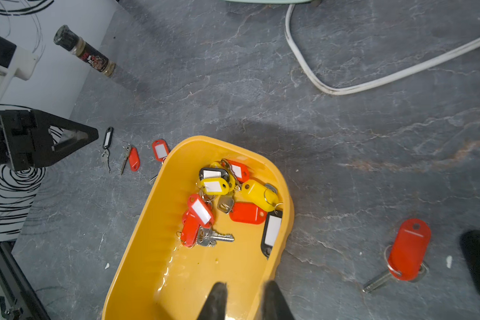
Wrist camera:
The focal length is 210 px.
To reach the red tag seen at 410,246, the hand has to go right.
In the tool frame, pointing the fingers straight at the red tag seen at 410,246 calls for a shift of 135 millimeters right and 43 millimeters down.
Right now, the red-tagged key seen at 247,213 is 155 millimeters from the gripper tips.
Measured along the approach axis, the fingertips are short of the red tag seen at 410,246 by 65 millimeters.
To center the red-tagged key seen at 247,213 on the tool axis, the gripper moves 2 millimeters right and 71 millimeters down.
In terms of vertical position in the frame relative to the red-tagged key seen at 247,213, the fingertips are further down.
